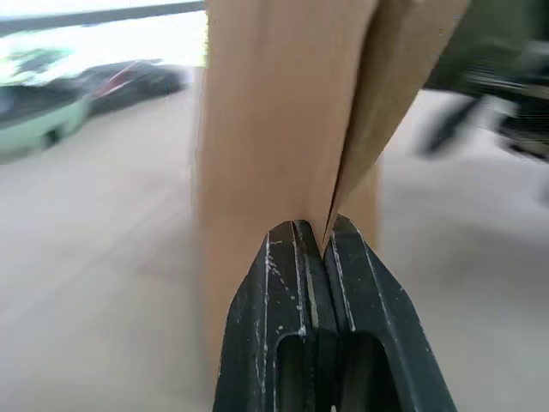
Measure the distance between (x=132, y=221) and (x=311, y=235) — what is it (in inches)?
9.64

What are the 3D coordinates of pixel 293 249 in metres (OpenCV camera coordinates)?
(0.004, 0.009, 0.071)

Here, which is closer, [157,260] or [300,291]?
[300,291]

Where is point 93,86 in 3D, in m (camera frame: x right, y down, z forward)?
(-0.255, -0.171, 0.483)

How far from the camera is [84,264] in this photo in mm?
241

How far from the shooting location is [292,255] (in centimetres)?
6.9

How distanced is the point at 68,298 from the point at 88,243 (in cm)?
5.5

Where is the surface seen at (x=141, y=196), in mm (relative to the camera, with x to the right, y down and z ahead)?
(-123, -9, 317)

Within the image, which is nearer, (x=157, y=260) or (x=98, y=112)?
(x=157, y=260)

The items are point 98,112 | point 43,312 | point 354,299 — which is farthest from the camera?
point 98,112

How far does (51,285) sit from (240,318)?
219 mm

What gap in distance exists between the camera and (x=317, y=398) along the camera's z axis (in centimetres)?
6.2

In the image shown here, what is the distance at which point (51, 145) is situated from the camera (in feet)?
1.346

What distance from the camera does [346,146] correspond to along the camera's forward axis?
0.067 m

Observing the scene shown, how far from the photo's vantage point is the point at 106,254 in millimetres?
250

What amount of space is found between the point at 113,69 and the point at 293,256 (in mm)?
563

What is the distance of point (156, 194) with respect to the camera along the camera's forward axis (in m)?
0.319

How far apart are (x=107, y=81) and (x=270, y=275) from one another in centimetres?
53.5

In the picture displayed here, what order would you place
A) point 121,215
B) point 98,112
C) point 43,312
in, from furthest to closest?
point 98,112 → point 121,215 → point 43,312

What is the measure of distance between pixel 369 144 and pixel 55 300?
8.91 inches

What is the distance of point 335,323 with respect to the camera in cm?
5.8

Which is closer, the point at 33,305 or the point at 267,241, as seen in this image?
the point at 267,241

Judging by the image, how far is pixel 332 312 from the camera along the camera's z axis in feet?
0.198
